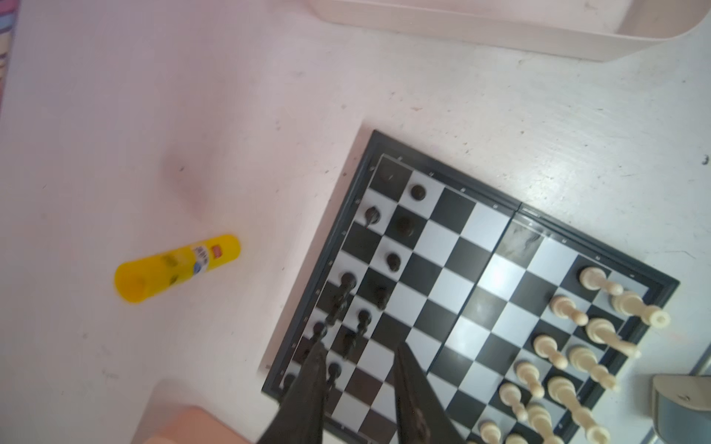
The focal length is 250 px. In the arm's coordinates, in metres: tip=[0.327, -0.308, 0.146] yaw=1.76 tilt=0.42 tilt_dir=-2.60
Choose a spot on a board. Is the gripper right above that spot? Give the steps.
Board: pixel (490, 256)
Spot straight below the gripper: (376, 272)
Gap right in the image ≈ 0.090 m
Gap up in the image ≈ 0.015 m
Image right, in the arm's axes = (cos(yaw), sin(yaw)) = (cos(1.76), sin(1.76)) = (-0.188, 0.982)
Image up, in the arm's axes = (-sin(yaw), cos(yaw)) = (-0.982, -0.188)
Move = gap right × image right + gap up × image up = 0.090 × (-0.188, 0.982) + 0.015 × (-0.982, -0.188) = (-0.032, 0.086) m
Target = tip + move = (0.327, -0.308) + (-0.032, 0.086) = (0.295, -0.222) m
Distance to move = √((-0.032)² + 0.086²) = 0.092 m
Lined up (within 0.02 m)? 0.092 ≥ 0.02, so no
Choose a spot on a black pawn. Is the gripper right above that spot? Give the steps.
Black pawn: pixel (418, 191)
Spot straight below the gripper: (376, 272)
Gap right in the image ≈ 0.033 m
Gap up in the image ≈ 0.063 m
Image right, in the arm's axes = (cos(yaw), sin(yaw)) = (cos(1.76), sin(1.76)) = (-0.188, 0.982)
Image up, in the arm's axes = (-sin(yaw), cos(yaw)) = (-0.982, -0.188)
Move = gap right × image right + gap up × image up = 0.033 × (-0.188, 0.982) + 0.063 × (-0.982, -0.188) = (-0.068, 0.021) m
Target = tip + move = (0.327, -0.308) + (-0.068, 0.021) = (0.259, -0.287) m
Distance to move = √((-0.068)² + 0.021²) = 0.071 m
Lined up (within 0.02 m)? 0.071 ≥ 0.02, so no
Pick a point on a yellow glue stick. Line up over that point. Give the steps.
Yellow glue stick: pixel (144, 276)
Spot straight below the gripper: (376, 272)
Gap right in the image ≈ -0.140 m
Gap up in the image ≈ 0.013 m
Image right, in the arm's axes = (cos(yaw), sin(yaw)) = (cos(1.76), sin(1.76)) = (-0.188, 0.982)
Image up, in the arm's axes = (-sin(yaw), cos(yaw)) = (-0.982, -0.188)
Move = gap right × image right + gap up × image up = -0.140 × (-0.188, 0.982) + 0.013 × (-0.982, -0.188) = (0.014, -0.140) m
Target = tip + move = (0.327, -0.308) + (0.014, -0.140) = (0.341, -0.448) m
Distance to move = √(0.014² + (-0.140)²) = 0.141 m
Lined up already (within 0.02 m)? 0.141 ≥ 0.02, so no
